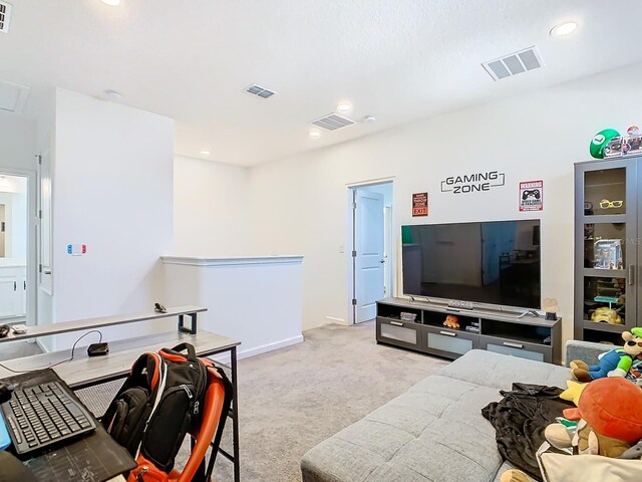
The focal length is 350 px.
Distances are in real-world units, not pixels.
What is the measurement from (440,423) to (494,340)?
83.3 inches

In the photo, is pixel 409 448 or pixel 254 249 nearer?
pixel 409 448

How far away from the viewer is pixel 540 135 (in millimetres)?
3477

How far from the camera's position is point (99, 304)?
3.63 metres

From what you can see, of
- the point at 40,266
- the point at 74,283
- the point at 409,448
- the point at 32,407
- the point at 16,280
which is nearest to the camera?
the point at 32,407

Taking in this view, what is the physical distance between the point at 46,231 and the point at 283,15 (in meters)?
3.24

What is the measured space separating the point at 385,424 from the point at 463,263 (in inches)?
101

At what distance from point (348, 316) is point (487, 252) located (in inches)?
91.0

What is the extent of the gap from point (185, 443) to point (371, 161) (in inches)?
154

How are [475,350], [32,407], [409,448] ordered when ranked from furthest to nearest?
[475,350], [409,448], [32,407]

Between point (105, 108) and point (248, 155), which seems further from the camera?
point (248, 155)

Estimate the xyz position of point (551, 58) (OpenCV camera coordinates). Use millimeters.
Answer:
(1913, -1513, 2904)

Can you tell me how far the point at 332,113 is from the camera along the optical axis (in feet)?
13.5

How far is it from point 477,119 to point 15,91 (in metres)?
4.83

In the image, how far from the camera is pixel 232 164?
6555 mm

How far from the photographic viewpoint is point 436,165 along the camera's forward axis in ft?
13.8

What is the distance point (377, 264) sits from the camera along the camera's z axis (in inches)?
226

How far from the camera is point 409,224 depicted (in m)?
4.43

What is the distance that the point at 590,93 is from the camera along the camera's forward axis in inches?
126

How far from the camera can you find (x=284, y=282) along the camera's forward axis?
419cm

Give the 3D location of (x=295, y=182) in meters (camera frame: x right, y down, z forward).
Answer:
(-0.43, -0.99, 5.93)

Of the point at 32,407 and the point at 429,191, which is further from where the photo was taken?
the point at 429,191

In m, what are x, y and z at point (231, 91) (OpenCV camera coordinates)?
(-0.90, -1.50, 3.52)
